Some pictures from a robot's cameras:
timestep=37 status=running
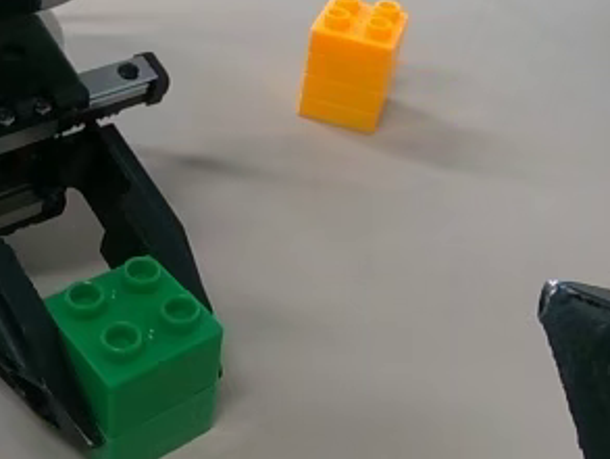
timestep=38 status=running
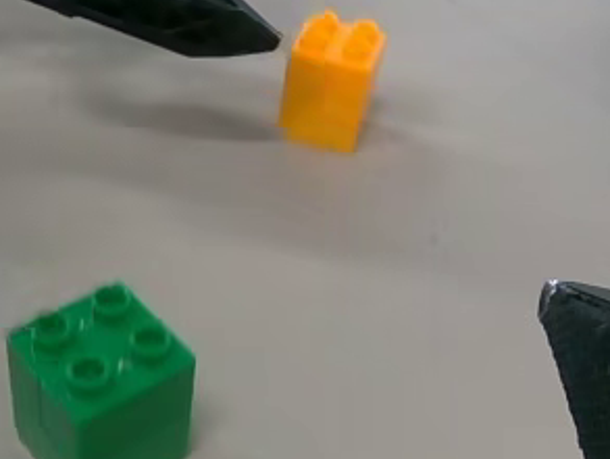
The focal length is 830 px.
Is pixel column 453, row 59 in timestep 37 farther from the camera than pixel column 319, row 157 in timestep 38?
yes

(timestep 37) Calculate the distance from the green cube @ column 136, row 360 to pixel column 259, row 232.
approx. 0.094 metres

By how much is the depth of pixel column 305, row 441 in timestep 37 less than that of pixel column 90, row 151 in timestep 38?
0.083 metres

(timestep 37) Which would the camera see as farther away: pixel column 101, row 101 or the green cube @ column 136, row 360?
pixel column 101, row 101

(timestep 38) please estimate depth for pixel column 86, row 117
approx. 0.303 metres

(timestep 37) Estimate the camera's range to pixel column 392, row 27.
approx. 0.297 metres

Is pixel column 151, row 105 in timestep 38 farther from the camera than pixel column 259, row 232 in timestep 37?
yes

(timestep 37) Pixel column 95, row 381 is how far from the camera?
approx. 0.170 metres

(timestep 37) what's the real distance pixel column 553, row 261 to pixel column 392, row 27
approx. 0.097 metres

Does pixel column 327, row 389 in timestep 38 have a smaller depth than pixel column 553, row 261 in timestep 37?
yes

